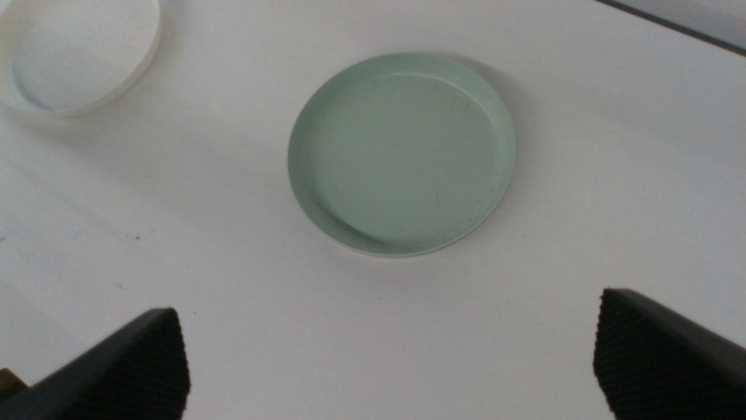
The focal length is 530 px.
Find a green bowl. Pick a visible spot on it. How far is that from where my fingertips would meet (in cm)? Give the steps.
Where the fingertips would meet: pixel (397, 354), depth ≈ 11.9 cm
Green bowl: pixel (402, 152), depth ≈ 43.9 cm
Forward = object depth − fingertip depth = 43.9 − 11.9 = 32.0 cm
Right of the fingertips ≈ 2.4 cm
Down from the fingertips ≈ -8.2 cm
Total distance = √(forward² + right² + down²) = √(32.0² + 2.4² + (-8.2)²) = 33.1 cm
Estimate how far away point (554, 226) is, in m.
0.403
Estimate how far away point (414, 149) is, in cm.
43.8
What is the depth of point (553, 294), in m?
0.385
